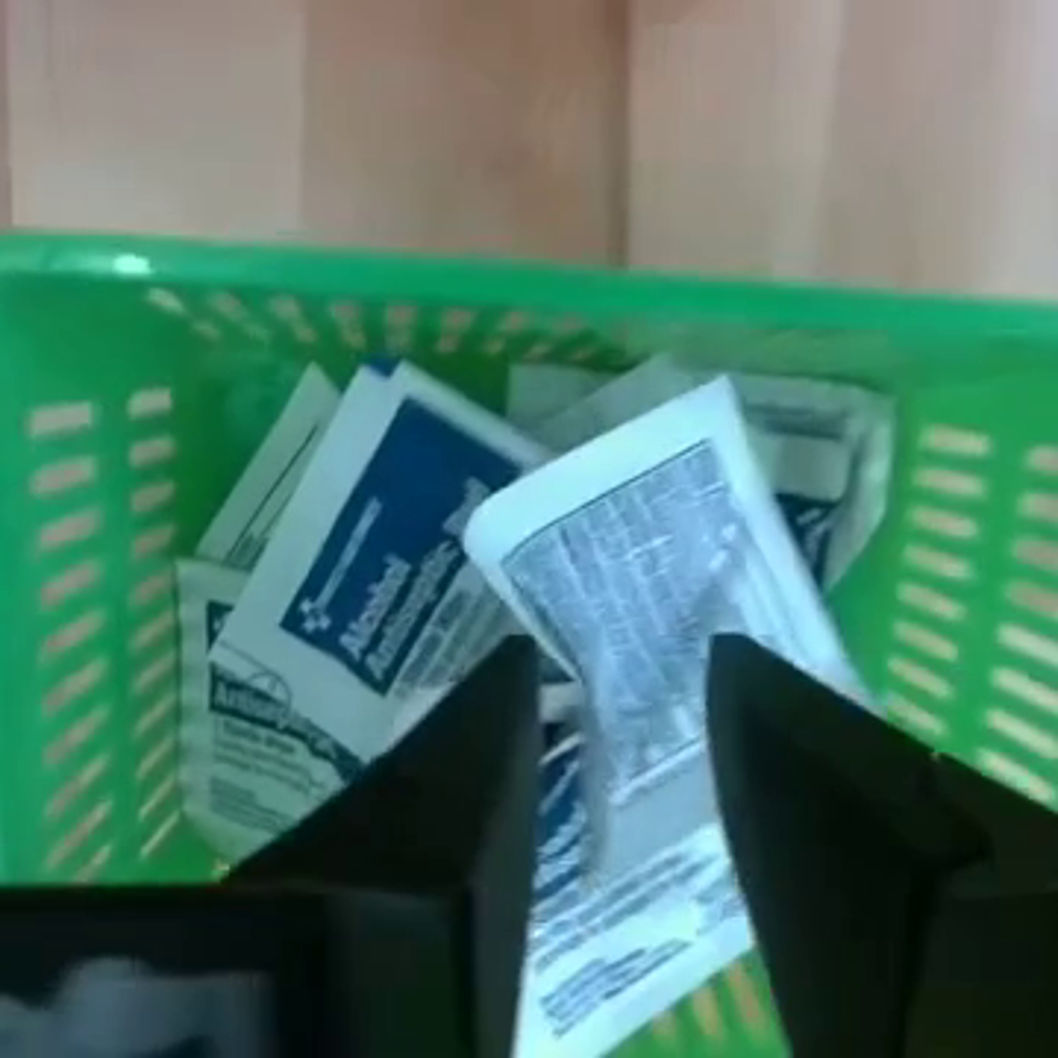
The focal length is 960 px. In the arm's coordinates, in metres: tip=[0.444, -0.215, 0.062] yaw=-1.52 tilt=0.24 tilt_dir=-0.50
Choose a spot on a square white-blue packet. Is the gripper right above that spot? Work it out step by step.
Square white-blue packet: at (653, 630)
Where the gripper would land: (630, 669)
Error right in the picture ≈ 0.003 m
Error up in the picture ≈ 0.004 m
Picture right, in the arm's axes = (cos(yaw), sin(yaw)) = (cos(-1.52), sin(-1.52)) = (0.051, -0.999)
Picture up, in the arm's axes = (-sin(yaw), cos(yaw)) = (0.999, 0.051)
Move = error right * picture right + error up * picture up = 0.003 * (0.051, -0.999) + 0.004 * (0.999, 0.051) = (0.004, -0.003) m
Target = tip + move = (0.444, -0.215) + (0.004, -0.003) = (0.448, -0.218) m
Length of the move = sqrt(0.004^2 + (-0.003)^2) = 0.005 m
Lined up (within 0.02 m)? 0.005 < 0.02, so yes
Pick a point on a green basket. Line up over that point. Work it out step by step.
Green basket: at (16, 559)
Where the gripper would land: (630, 669)
Error right in the picture ≈ -0.070 m
Error up in the picture ≈ 0.015 m
Picture right, in the arm's axes = (cos(yaw), sin(yaw)) = (cos(-1.52), sin(-1.52)) = (0.051, -0.999)
Picture up, in the arm's axes = (-sin(yaw), cos(yaw)) = (0.999, 0.051)
Move = error right * picture right + error up * picture up = -0.070 * (0.051, -0.999) + 0.015 * (0.999, 0.051) = (0.011, 0.071) m
Target = tip + move = (0.444, -0.215) + (0.011, 0.071) = (0.455, -0.144) m
Length of the move = sqrt(0.011^2 + 0.071^2) = 0.072 m
Lined up to begin with (within 0.02 m)? 0.072 >= 0.02, so no
